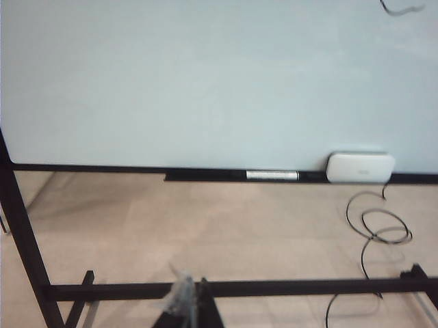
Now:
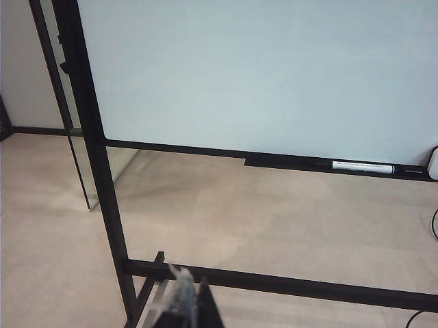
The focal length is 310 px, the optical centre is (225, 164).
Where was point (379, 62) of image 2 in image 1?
[277, 82]
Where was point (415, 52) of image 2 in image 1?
[306, 73]
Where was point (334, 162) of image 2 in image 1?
[248, 173]
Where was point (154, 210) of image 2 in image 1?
[81, 226]
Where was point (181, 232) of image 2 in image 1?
[112, 247]
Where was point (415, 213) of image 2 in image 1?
[332, 205]
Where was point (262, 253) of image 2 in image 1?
[197, 258]
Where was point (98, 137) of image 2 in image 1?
[3, 161]
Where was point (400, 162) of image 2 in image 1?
[303, 169]
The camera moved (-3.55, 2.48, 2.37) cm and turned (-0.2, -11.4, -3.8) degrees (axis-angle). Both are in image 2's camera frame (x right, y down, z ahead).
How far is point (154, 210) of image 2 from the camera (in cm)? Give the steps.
Same point in image 1: (81, 226)
Lens distortion: small
With the camera's turn undone = (81, 226) rotated by (0.2, 11.4, 3.8) degrees = (147, 214)
Shift in x = 147 - 154 = -7 px, too small to triangulate
Depth by eye ≈ 156.3 cm
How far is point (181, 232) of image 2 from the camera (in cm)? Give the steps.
Same point in image 1: (112, 247)
Lens distortion: small
With the camera's turn undone = (112, 247) rotated by (0.2, 11.4, 3.8) degrees = (173, 236)
Shift in x = 173 - 181 = -8 px, too small to triangulate
Depth by eye ≈ 141.5 cm
